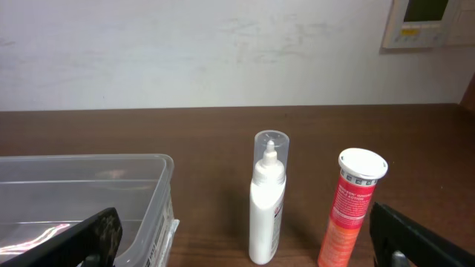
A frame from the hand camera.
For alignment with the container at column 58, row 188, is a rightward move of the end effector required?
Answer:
No
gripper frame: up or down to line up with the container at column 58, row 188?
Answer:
In the gripper's own frame, the vertical direction toward the container at column 58, row 188 is down.
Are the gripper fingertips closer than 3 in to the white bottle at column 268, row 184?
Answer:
No
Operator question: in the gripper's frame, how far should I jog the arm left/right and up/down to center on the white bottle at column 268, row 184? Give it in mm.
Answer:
In the gripper's own frame, pointing the fingers straight at the white bottle at column 268, row 184 calls for a shift of 29 mm right and 61 mm down.
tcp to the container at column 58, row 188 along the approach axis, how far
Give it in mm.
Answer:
Depth-wise, along the approach, the container at column 58, row 188 lies in front of the fingers by 155 mm.
